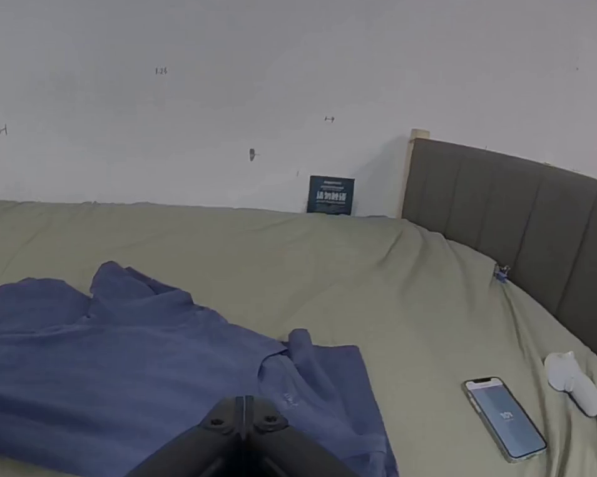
Find the dark card. Give the pixel, then the depth in meters.

331,192, 1.36 m

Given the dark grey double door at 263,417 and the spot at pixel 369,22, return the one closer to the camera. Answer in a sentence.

I don't see the dark grey double door anywhere in the frame.

Find the phone and give the pixel.

503,428

